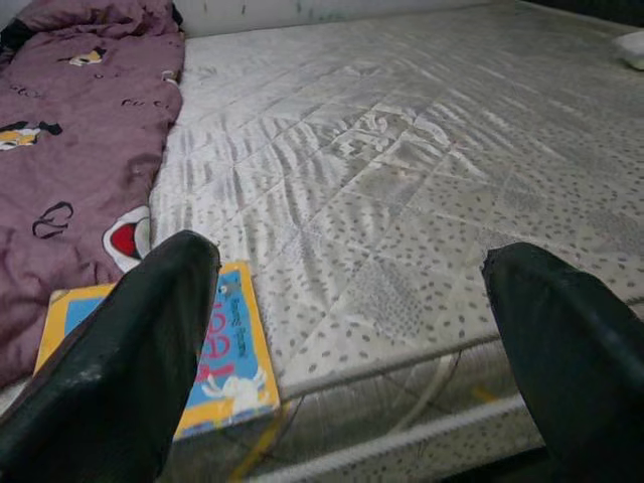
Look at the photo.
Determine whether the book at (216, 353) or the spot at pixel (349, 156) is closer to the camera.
book at (216, 353)
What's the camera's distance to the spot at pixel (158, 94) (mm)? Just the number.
861
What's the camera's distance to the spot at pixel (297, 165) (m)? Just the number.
0.643
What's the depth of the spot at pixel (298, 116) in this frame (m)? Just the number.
0.796
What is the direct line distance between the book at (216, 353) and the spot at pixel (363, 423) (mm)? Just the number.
141
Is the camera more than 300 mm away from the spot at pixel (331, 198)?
yes
